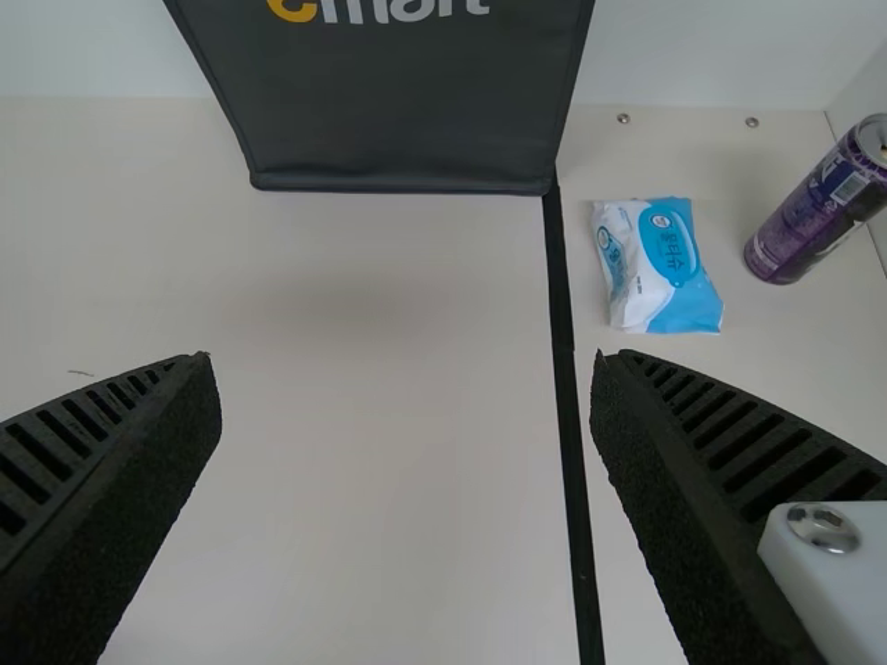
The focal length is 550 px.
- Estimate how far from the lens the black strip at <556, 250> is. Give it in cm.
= 51.5
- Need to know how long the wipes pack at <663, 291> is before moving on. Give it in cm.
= 11.7
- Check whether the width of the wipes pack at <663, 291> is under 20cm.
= yep
